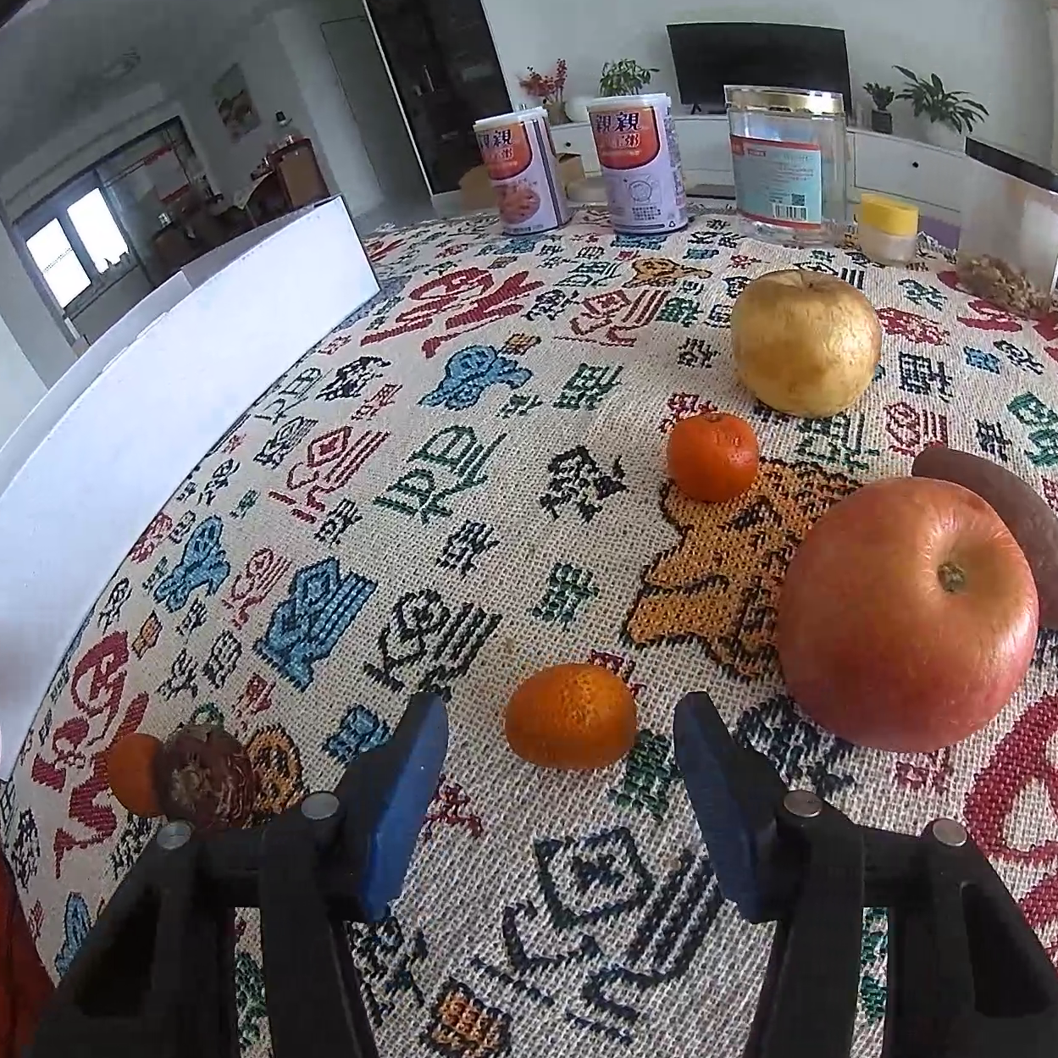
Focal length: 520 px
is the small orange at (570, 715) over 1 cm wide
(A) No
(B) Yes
B
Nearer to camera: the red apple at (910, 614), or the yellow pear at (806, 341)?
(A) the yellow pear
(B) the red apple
B
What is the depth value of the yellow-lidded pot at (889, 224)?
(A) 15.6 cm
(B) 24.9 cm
B
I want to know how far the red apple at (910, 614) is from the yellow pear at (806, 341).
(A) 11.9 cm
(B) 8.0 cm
A
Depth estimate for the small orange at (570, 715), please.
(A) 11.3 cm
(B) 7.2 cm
A
